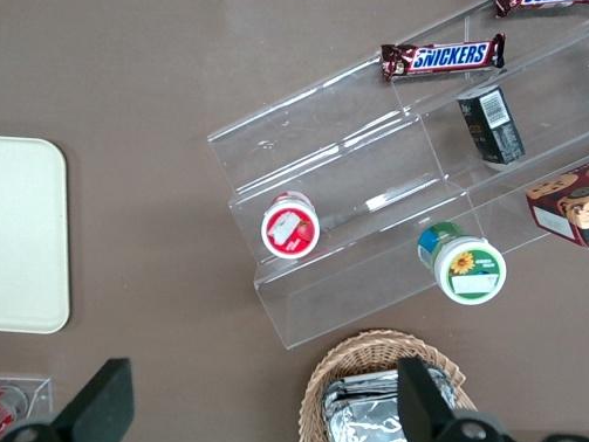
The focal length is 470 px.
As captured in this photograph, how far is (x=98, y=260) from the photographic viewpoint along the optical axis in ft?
2.00

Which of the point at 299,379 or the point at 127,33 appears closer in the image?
the point at 127,33

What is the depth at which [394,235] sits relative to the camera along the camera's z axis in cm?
58.7

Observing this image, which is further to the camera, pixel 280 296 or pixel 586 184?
pixel 280 296

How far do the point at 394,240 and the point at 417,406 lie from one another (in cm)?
48.0

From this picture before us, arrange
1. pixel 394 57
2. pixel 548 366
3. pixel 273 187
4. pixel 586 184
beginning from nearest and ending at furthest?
pixel 586 184, pixel 394 57, pixel 273 187, pixel 548 366

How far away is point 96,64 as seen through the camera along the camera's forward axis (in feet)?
1.82

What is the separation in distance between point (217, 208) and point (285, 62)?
19.8 cm

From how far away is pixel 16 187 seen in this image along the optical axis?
1.942 ft

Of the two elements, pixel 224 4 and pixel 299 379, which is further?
pixel 299 379

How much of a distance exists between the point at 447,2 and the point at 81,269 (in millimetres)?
560

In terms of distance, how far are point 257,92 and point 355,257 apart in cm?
24.0

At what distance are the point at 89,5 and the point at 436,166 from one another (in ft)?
1.50

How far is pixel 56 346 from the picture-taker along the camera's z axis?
25.20 inches

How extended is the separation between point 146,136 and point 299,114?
0.622 ft

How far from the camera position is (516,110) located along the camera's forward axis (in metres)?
0.55

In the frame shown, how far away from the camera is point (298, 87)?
55.0 centimetres

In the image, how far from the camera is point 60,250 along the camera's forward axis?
606mm

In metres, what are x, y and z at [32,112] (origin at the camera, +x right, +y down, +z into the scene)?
(-0.322, -0.133, 0.572)

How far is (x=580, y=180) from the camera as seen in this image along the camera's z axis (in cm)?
38.3

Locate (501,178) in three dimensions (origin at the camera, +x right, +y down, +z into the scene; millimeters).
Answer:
(223, -46, 497)

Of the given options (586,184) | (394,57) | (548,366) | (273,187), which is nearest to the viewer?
(586,184)

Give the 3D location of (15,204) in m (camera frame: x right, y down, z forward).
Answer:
(-0.354, -0.022, 0.597)
